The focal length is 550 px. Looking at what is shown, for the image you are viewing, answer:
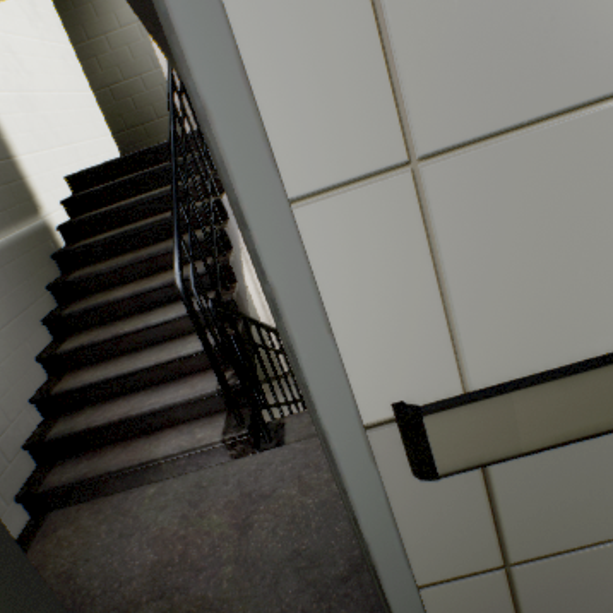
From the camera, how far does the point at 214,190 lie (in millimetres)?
4583

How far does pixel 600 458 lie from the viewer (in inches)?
46.9

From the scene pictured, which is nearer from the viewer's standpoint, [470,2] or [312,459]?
[470,2]

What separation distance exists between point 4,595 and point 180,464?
1.36 meters

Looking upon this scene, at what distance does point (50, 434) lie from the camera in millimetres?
3525

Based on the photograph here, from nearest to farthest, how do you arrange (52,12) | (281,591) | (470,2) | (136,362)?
(470,2) → (281,591) → (136,362) → (52,12)

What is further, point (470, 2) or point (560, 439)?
point (560, 439)

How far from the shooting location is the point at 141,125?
685 cm

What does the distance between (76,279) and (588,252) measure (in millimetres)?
4067

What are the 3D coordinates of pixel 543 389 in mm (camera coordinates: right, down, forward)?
(471, 168, 1069)

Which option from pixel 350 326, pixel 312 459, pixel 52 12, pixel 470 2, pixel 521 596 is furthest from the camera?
pixel 52 12

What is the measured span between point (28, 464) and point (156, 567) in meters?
1.42

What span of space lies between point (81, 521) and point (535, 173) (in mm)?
3132

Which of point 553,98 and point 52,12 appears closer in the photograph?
point 553,98

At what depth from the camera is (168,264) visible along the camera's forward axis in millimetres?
4347

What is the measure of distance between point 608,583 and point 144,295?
3.50m

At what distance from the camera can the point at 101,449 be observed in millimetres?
3486

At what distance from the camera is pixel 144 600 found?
2.41 meters

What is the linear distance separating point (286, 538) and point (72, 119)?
514 centimetres

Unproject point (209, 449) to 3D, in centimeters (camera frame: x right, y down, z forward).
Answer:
(-57, 85, 319)

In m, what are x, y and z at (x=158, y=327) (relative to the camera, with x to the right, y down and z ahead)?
(-1.04, 0.17, 3.89)

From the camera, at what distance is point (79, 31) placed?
256 inches

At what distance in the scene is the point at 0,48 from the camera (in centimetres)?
492
